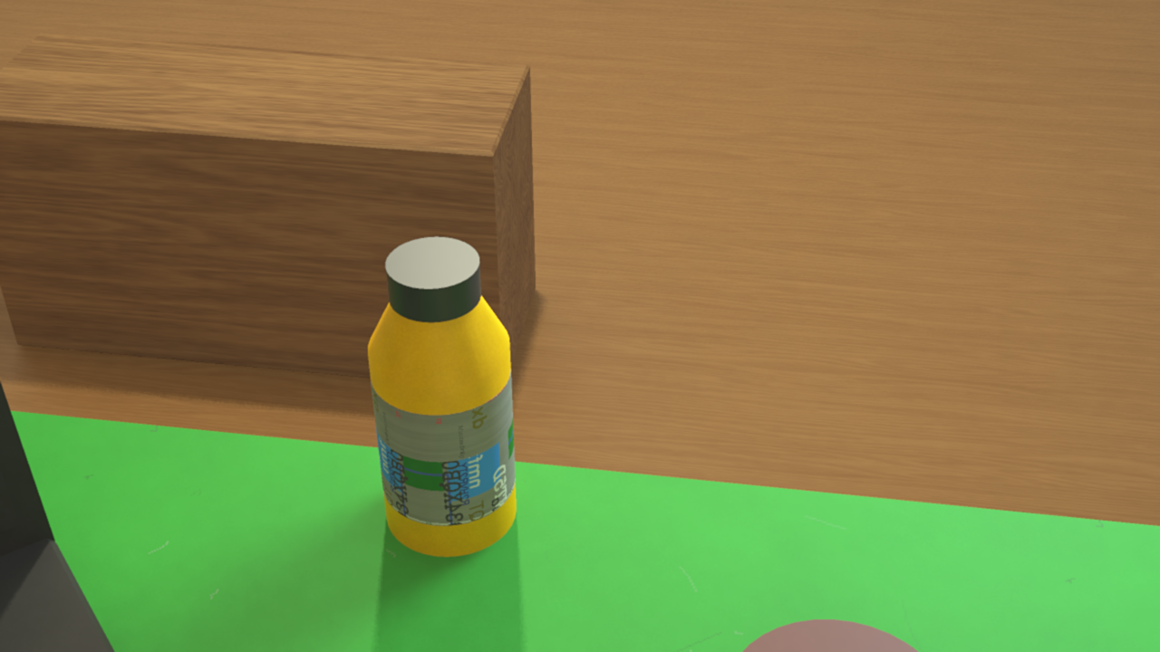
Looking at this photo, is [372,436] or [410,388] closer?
[410,388]

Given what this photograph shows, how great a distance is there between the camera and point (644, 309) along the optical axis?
2.174 m

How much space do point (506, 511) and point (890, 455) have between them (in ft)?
4.815

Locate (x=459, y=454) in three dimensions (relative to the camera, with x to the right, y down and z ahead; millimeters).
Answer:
(-40, 42, 472)

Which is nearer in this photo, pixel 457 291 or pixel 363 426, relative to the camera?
pixel 457 291

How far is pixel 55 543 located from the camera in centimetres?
49.0

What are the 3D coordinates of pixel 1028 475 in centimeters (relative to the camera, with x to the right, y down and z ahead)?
(58.7, 19.7, 186.6)

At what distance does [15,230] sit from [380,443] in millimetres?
1659

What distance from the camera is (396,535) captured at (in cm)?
50.5

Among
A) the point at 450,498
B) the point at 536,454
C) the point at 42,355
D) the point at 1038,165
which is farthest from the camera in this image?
the point at 1038,165

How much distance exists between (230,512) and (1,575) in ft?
0.262

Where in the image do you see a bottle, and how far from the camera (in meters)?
(442,402), 0.458 meters

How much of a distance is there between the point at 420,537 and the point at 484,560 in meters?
0.024

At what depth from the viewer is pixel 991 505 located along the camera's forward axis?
1820 mm

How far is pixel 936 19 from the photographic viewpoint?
9.954 ft

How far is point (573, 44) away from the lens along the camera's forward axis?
2.937m

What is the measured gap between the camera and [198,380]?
80.08 inches

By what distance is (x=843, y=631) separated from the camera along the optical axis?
1.461ft
